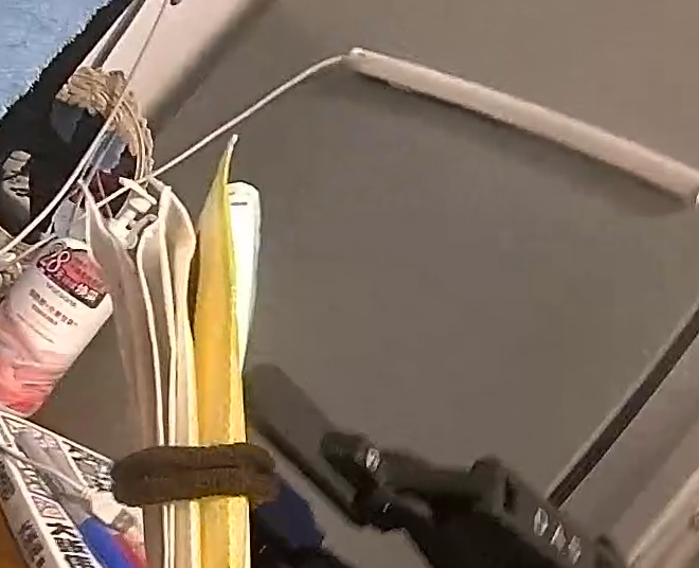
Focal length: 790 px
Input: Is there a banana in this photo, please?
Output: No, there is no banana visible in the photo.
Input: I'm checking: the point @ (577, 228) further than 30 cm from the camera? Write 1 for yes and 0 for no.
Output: 1
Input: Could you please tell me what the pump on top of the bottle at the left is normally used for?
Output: It is normally used to dispense the bottle's liquid contents by pressing down.
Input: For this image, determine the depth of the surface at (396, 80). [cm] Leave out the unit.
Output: 61.3
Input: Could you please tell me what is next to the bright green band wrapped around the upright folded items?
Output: The band is dark brown; yellow and white folded items are in it.
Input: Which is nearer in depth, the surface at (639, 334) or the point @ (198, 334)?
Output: point @ (198, 334)
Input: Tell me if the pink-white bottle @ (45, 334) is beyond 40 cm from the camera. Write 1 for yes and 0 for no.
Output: 1
